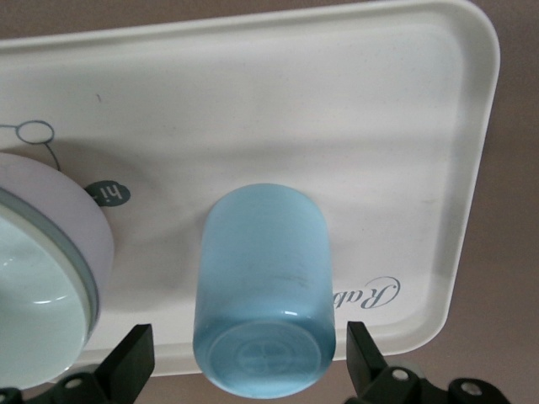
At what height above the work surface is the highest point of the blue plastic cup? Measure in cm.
About 8 cm
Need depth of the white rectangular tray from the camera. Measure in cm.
About 16 cm
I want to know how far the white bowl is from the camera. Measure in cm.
About 13 cm
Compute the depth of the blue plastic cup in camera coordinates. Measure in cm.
About 11 cm
